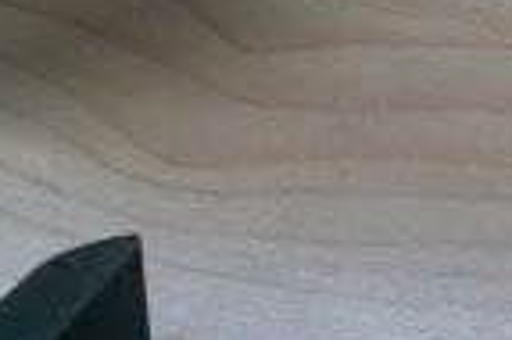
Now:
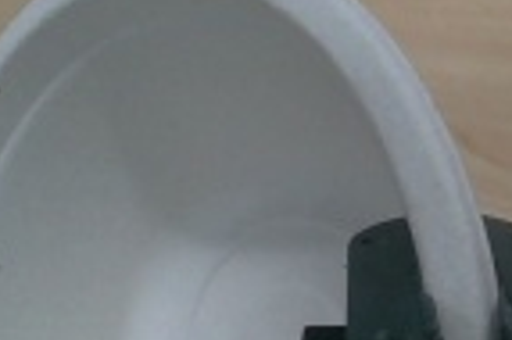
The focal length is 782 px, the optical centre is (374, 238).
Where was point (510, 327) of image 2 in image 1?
on the gripper
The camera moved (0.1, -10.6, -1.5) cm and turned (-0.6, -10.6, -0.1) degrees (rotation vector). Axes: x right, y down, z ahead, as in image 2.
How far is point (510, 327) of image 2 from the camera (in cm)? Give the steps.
Match in image 1: it moves with the camera, so can't triangulate
Estimated depth ≈ 8.1 cm
